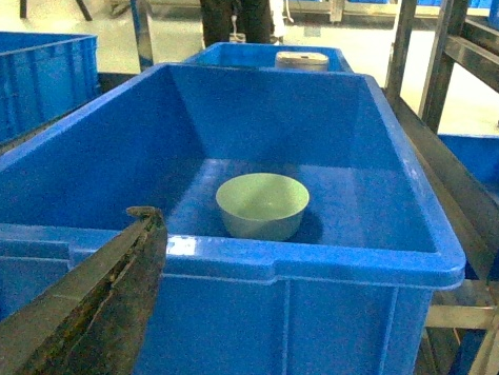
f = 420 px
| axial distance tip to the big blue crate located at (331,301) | 4.2 in |
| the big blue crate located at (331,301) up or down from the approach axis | down |
